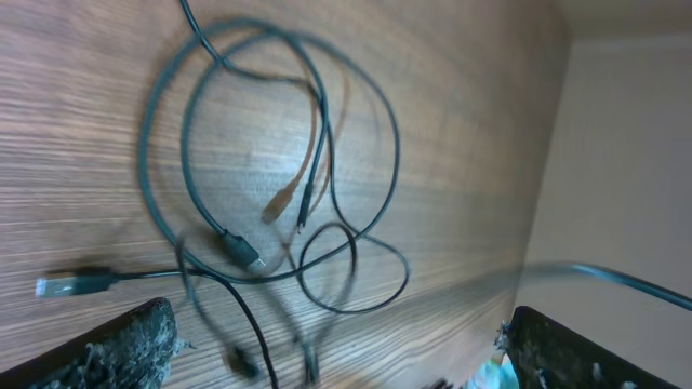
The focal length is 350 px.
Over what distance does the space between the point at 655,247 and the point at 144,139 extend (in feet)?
3.079

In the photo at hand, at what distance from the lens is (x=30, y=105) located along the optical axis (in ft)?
0.503

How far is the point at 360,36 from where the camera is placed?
298 millimetres

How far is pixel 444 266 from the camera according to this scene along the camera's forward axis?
0.524 m

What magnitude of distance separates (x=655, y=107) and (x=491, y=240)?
0.467m

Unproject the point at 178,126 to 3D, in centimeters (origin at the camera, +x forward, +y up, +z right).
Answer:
(20.2, 4.0, -9.7)

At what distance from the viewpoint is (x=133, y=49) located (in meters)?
0.178

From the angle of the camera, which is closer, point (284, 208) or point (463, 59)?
point (284, 208)

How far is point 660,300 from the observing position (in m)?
0.722

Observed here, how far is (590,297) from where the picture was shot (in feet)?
2.632

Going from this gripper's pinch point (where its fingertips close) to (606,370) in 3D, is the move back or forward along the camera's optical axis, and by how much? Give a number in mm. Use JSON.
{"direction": "back", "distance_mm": 33}

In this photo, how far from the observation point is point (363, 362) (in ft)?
1.335

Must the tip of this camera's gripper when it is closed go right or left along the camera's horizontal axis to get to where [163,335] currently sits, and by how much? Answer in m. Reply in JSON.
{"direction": "left", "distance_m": 0.046}

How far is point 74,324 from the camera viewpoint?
182mm

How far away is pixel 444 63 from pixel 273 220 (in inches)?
11.14

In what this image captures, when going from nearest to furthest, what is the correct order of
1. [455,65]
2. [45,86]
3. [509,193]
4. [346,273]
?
[45,86]
[346,273]
[455,65]
[509,193]

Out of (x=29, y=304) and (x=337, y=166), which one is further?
(x=337, y=166)

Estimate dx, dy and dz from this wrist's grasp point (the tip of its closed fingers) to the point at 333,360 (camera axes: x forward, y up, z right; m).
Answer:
(0.266, -0.137, -0.013)

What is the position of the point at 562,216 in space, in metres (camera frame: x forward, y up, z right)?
(0.843, -0.051, 0.523)

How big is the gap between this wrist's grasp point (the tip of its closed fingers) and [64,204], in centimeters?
15.8

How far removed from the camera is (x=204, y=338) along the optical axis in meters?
0.242

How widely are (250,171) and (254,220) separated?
3.7cm

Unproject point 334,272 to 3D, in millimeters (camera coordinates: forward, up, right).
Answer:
(334, -74, -12)

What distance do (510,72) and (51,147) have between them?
0.603 m

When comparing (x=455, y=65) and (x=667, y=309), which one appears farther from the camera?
(x=667, y=309)

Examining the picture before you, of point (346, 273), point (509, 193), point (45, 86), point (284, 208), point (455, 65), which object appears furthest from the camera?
point (509, 193)

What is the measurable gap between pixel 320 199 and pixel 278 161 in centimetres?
5.8
